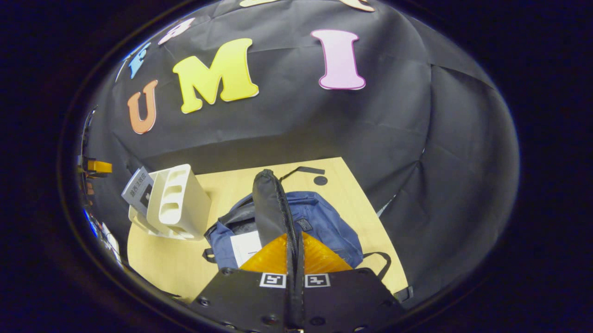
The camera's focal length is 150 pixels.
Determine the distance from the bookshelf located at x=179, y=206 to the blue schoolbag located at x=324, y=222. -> 420 mm
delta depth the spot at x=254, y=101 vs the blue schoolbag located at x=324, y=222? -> 82 mm
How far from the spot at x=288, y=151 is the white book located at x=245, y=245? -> 464 mm
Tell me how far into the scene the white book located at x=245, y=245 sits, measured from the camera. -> 364 mm
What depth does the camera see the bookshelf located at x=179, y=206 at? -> 343 mm
